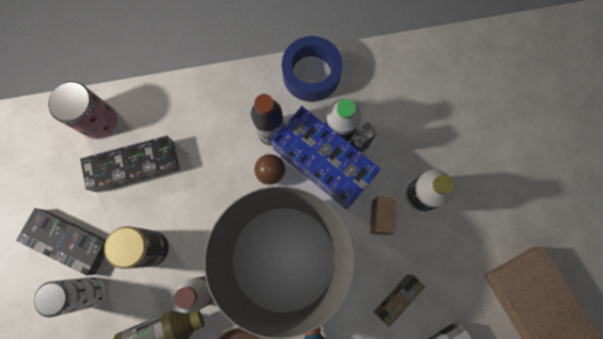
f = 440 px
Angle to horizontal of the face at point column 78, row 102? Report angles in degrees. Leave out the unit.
0

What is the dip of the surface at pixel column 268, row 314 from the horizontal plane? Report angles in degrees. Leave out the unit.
79

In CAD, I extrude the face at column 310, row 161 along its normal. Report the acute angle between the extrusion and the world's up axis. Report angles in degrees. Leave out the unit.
0

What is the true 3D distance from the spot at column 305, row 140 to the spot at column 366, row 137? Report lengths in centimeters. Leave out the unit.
10

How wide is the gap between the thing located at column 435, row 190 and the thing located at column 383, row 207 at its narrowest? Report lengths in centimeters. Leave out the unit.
3

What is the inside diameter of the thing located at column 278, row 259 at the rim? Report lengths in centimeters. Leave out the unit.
22

